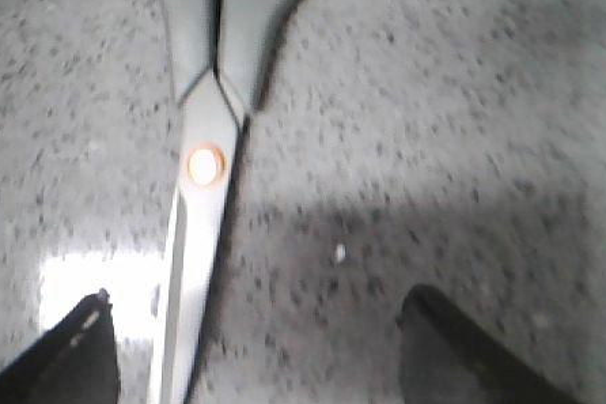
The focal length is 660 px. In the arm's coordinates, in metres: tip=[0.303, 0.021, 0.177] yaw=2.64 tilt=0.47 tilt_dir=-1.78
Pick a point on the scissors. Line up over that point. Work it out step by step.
Scissors: pixel (207, 46)
Spot straight below the gripper: (296, 293)
Gap right in the picture ≈ -0.021 m
Gap up in the picture ≈ 0.067 m
Picture right, in the arm's axes = (cos(yaw), sin(yaw)) = (cos(2.64), sin(2.64)) = (-0.877, 0.481)
Picture up, in the arm's axes = (-sin(yaw), cos(yaw)) = (-0.481, -0.877)
Move = gap right × picture right + gap up × picture up = -0.021 × (-0.877, 0.481) + 0.067 × (-0.481, -0.877) = (-0.014, -0.069) m
Goal = tip + move = (0.303, 0.021) + (-0.014, -0.069) = (0.289, -0.048) m
Length of the move = √((-0.014)² + (-0.069)²) = 0.070 m
Already lined up (within 0.02 m)? 0.070 ≥ 0.02, so no
